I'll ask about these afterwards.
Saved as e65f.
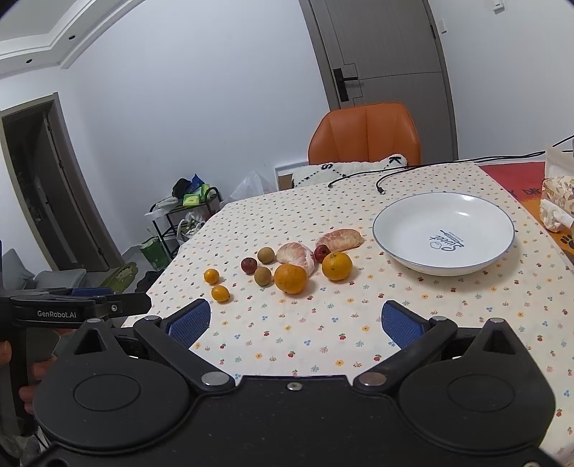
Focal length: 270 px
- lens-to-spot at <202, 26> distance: 57 inches
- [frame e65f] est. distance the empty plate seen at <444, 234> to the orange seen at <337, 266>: 7 inches
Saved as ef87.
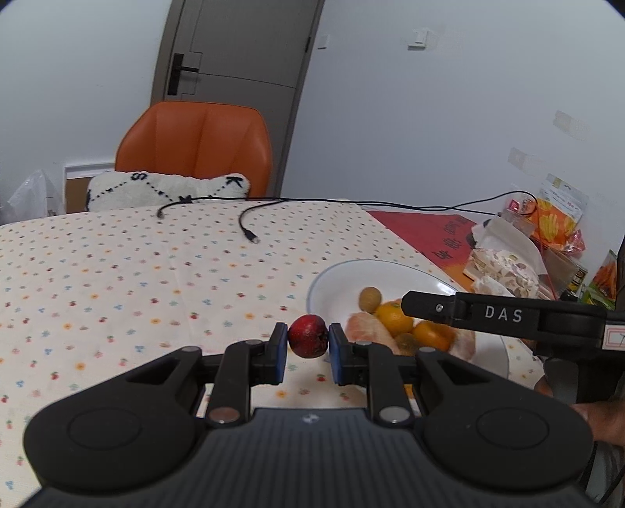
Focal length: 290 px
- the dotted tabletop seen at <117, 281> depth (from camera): 10 inches
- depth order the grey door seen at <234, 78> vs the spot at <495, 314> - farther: the grey door seen at <234, 78>
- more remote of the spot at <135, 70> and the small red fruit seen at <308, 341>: the spot at <135, 70>
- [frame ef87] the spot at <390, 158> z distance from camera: 44 inches
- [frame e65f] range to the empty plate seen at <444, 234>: 14 inches
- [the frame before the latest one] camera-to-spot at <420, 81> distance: 58 inches
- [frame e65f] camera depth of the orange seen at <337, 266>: 13 inches
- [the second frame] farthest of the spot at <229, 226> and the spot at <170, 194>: the spot at <170, 194>
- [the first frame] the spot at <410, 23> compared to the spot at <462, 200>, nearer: the spot at <462, 200>
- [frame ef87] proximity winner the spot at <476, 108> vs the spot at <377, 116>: the spot at <476, 108>
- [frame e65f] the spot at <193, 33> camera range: 59 inches
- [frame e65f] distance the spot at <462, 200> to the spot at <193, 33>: 84 inches
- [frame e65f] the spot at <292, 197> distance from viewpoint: 27 inches
